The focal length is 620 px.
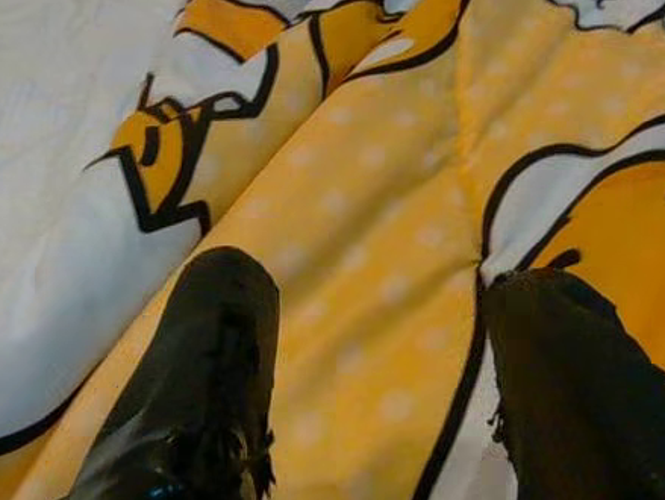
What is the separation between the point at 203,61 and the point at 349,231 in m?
0.15

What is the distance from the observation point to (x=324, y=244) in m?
0.24

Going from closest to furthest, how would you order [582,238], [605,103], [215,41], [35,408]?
[35,408], [582,238], [605,103], [215,41]

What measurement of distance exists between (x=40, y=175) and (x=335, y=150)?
17.1 cm

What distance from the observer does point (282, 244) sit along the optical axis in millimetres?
239

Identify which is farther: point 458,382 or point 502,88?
point 502,88

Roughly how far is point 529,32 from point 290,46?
0.440 feet

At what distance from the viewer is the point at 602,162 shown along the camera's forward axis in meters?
0.27

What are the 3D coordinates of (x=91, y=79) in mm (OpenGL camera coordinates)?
(-152, 108, -390)

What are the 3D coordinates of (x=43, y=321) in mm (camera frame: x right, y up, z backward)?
(-97, -24, -209)

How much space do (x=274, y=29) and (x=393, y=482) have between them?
0.28 metres

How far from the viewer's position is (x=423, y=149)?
0.28 meters

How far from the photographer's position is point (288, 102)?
27.8 cm

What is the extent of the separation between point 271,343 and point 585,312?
45 mm

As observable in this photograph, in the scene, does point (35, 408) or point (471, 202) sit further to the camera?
point (471, 202)

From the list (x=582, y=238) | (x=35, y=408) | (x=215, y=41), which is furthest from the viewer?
(x=215, y=41)

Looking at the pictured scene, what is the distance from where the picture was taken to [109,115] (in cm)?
36.0

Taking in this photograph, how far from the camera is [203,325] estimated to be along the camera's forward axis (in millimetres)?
75

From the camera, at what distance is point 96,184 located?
235 mm

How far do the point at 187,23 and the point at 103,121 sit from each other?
7.7 cm

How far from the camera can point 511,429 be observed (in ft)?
0.31

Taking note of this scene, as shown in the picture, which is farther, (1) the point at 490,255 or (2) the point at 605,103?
(2) the point at 605,103

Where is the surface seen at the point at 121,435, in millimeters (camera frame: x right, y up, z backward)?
(-21, -19, -63)
